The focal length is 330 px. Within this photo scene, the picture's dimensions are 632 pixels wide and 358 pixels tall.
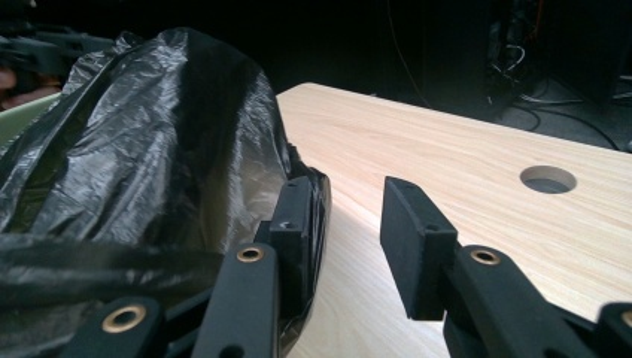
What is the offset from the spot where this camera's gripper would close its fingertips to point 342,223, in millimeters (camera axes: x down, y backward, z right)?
(41, -240, 20)

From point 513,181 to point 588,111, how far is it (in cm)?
174.9

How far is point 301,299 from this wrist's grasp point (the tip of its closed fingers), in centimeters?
4.5

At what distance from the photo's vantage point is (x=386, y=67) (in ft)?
5.31

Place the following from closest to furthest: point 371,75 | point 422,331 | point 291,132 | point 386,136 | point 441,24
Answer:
1. point 422,331
2. point 386,136
3. point 291,132
4. point 441,24
5. point 371,75

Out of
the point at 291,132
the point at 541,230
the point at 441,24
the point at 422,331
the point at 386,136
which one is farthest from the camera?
the point at 441,24

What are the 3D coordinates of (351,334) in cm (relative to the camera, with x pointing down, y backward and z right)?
(12.1, -25.1, 2.7)

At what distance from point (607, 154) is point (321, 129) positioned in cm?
37.3

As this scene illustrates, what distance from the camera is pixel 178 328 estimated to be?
6.0cm

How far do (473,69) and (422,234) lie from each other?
5.544 feet

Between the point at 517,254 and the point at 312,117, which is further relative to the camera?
the point at 312,117

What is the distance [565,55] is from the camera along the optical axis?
165.3cm

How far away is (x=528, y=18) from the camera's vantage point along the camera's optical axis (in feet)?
5.47

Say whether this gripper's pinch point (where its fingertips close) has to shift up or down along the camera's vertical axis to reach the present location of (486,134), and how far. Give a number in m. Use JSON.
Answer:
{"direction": "up", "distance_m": 0.065}

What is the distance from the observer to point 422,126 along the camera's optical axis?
0.49 m

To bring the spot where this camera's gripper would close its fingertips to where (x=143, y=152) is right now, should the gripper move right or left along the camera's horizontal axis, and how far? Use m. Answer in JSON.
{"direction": "left", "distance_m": 0.075}

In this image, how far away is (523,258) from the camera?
0.27 m

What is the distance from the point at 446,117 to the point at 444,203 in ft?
0.66

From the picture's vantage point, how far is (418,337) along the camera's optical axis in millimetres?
239

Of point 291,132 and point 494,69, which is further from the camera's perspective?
point 494,69

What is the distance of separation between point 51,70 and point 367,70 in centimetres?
156.8

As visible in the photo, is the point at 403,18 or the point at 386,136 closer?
the point at 386,136

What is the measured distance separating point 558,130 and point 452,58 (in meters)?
0.62

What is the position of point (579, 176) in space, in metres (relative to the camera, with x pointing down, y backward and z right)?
(-0.002, -0.334, 0.274)

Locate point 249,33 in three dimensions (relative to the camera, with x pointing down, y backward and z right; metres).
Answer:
(-0.563, -1.252, -0.256)

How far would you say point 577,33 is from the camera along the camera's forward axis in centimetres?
154.5

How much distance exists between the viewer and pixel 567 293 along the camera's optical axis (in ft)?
0.79
